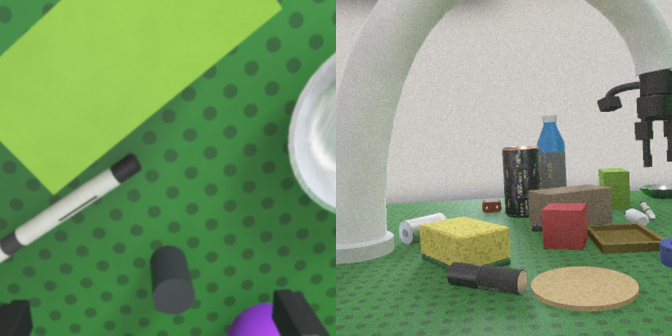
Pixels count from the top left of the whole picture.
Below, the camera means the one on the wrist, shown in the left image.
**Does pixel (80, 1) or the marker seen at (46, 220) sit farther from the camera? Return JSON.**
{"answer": "marker seen at (46, 220)"}

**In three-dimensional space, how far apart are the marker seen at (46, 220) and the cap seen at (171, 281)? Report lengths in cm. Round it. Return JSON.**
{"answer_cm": 7}

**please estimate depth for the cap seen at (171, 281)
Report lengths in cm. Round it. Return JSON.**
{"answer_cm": 18}

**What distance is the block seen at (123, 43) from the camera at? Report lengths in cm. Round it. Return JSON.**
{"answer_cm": 10}

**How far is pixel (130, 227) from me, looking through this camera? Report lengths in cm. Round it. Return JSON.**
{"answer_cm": 20}

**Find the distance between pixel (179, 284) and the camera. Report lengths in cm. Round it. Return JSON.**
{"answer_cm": 18}

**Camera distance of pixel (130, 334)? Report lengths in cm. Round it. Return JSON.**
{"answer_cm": 23}

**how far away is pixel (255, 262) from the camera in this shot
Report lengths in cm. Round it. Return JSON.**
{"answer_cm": 22}

